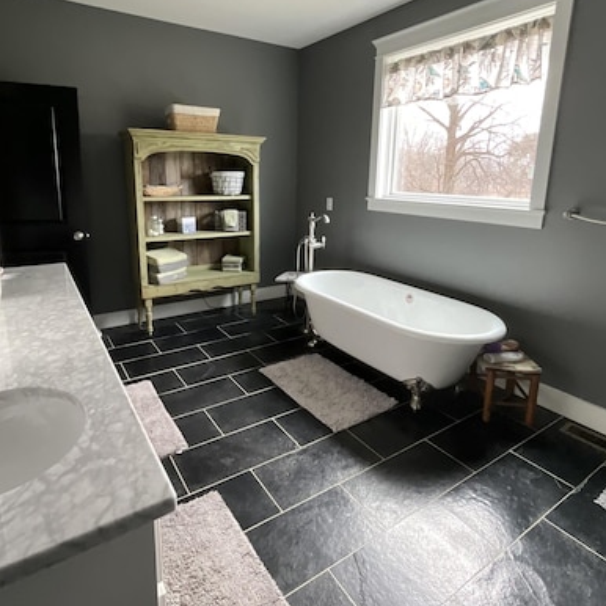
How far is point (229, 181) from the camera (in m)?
3.73
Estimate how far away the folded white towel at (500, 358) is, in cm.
232.2
